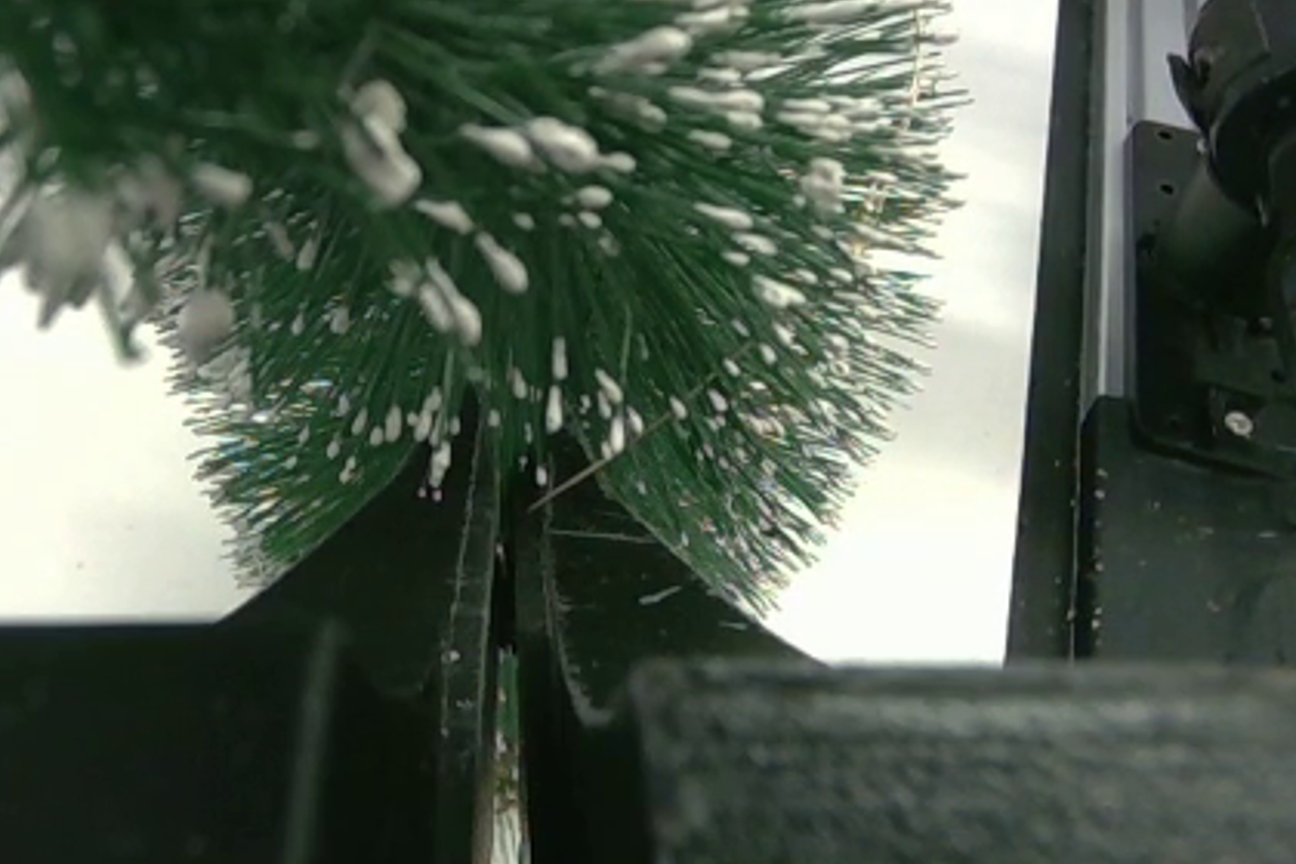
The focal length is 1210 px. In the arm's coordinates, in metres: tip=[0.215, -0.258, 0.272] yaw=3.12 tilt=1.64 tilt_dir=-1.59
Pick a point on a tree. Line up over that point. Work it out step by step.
Tree: pixel (575, 78)
Where the gripper would land: (504, 419)
Gap right in the picture ≈ 0.004 m
Gap up in the picture ≈ -0.013 m (as if seen from straight overhead; perspective puts the point's pixel above the landing spot)
Picture right, in the arm's axes = (cos(yaw), sin(yaw)) = (cos(3.12), sin(3.12)) = (-1.000, 0.022)
Picture up, in the arm's axes = (-sin(yaw), cos(yaw)) = (-0.022, -1.000)
Move = gap right × picture right + gap up × picture up = 0.004 × (-1.000, 0.022) + (-0.013) × (-0.022, -1.000) = (-0.004, 0.013) m
Target = tip + move = (0.215, -0.258) + (-0.004, 0.013) = (0.211, -0.245) m
Length of the move = √((-0.004)² + 0.013²) = 0.014 m
Lined up to begin with (within 0.02 m)? 0.014 < 0.02, so yes
